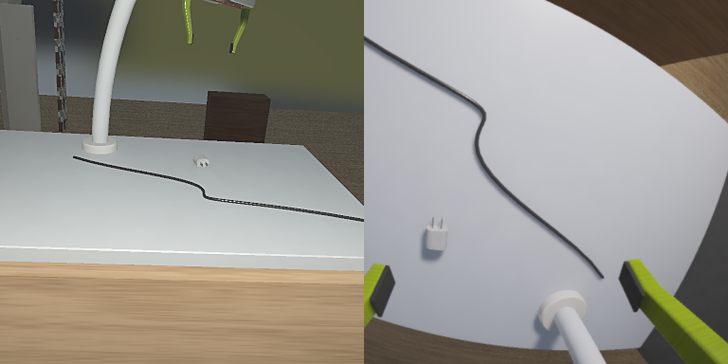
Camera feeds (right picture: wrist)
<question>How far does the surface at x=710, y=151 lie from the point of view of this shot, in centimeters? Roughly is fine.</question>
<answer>50</answer>
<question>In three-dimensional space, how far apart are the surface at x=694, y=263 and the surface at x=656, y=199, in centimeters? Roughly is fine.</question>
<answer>23</answer>
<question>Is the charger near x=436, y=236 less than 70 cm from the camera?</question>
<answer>yes</answer>
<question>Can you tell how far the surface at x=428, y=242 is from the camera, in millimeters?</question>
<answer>338</answer>
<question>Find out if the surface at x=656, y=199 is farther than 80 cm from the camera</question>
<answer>no</answer>
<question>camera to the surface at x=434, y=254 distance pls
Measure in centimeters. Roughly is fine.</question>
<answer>36</answer>
